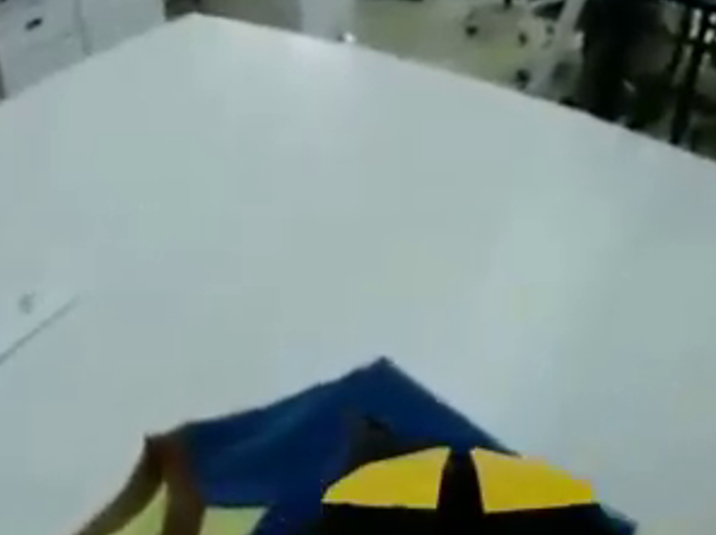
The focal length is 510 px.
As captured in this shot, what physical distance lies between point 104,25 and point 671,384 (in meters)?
2.286

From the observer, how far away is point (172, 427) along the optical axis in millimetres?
246

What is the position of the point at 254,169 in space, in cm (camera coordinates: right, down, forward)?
(-8.8, -8.0, 41.7)

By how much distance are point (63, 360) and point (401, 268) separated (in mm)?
227

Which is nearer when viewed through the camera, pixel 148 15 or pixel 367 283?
pixel 367 283

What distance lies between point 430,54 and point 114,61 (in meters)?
2.210

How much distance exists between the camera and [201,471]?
0.219m

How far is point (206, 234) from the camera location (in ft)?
1.176

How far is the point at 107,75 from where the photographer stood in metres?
0.658

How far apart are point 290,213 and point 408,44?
2.715 metres

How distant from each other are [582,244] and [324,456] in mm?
215

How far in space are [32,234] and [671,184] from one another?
547 mm

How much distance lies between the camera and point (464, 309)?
0.287m

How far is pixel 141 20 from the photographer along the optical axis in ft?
6.275

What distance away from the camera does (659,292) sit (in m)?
0.275

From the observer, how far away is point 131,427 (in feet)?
0.809

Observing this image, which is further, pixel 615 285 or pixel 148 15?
pixel 148 15

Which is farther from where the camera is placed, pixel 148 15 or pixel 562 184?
pixel 148 15

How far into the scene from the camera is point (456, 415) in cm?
23.0

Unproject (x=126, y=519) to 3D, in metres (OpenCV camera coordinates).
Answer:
(-0.114, 0.117, 0.203)

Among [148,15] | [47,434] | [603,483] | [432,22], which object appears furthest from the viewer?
[432,22]

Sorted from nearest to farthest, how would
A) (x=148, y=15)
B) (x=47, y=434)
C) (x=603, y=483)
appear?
1. (x=603, y=483)
2. (x=47, y=434)
3. (x=148, y=15)

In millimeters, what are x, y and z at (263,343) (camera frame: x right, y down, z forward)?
(-54, 42, 283)
